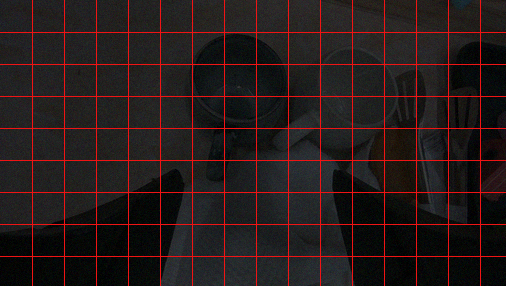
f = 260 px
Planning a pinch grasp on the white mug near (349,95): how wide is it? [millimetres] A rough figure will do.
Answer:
89 millimetres
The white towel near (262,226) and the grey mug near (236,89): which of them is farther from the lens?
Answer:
The grey mug
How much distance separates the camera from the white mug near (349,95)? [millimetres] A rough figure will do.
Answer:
288 millimetres
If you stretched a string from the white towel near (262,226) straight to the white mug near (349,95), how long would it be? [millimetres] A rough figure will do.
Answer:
184 millimetres
